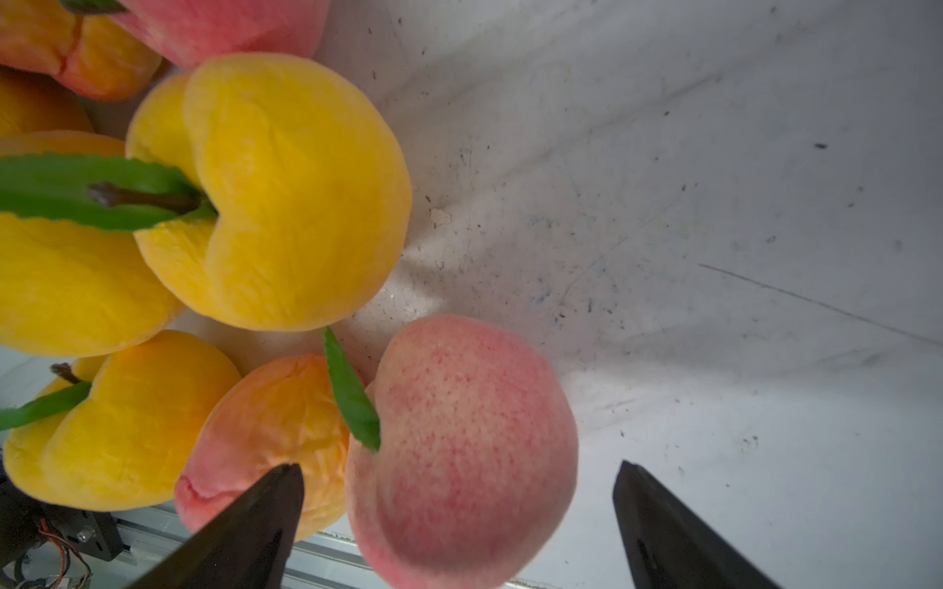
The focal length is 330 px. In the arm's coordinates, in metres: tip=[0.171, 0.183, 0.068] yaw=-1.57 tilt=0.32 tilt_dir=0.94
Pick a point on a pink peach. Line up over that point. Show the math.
Pink peach: pixel (475, 408)
Going straight down, the gripper lands at: (461, 482)
Gap right in the picture ~ 0.005 m
Gap up in the picture ~ 0.027 m
Picture right, in the arm's axes = (cos(yaw), sin(yaw)) = (cos(-1.57), sin(-1.57)) = (0.001, -1.000)
Picture up, in the arm's axes = (-sin(yaw), cos(yaw)) = (1.000, 0.001)
Move = gap right * picture right + gap up * picture up = 0.005 * (0.001, -1.000) + 0.027 * (1.000, 0.001) = (0.027, -0.005) m
New position = tip + move = (0.171, 0.183) + (0.027, -0.005) = (0.198, 0.178) m
Length of the move = sqrt(0.027**2 + (-0.005)**2) = 0.027 m
Lined up before moving (within 0.02 m)? 0.027 >= 0.02, so no
